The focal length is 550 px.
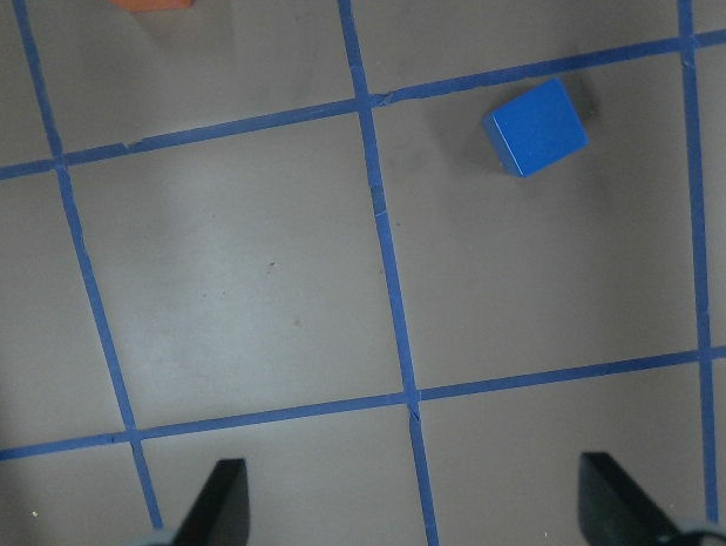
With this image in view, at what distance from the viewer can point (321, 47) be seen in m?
0.404

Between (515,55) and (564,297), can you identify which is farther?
(564,297)

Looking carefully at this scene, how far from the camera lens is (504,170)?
413 millimetres

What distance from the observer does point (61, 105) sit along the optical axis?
424 mm

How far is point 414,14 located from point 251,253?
218mm

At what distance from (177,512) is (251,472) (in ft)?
0.265

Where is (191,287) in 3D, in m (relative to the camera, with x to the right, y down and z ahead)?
(-0.140, 0.011, 0.448)

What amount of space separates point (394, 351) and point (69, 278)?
0.901ft

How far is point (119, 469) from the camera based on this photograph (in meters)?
0.486

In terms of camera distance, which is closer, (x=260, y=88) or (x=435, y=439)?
(x=260, y=88)

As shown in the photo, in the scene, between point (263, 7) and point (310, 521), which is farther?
point (310, 521)

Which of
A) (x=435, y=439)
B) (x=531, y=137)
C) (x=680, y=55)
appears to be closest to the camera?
(x=531, y=137)

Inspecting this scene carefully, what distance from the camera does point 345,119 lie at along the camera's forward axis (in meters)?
0.413

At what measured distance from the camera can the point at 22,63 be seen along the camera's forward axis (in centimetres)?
42.0

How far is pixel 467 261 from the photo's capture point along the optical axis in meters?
0.430

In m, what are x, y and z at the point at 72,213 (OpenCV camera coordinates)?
(-0.234, -0.048, 0.441)

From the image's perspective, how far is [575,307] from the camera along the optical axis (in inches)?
17.00

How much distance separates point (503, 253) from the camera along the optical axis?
42.6 cm

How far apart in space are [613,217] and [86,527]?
53.1cm

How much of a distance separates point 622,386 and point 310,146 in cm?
31.7

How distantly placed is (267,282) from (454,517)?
261 mm

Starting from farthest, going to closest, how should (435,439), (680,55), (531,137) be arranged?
(435,439)
(680,55)
(531,137)

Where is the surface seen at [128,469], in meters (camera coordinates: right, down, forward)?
(-0.208, 0.174, 0.486)
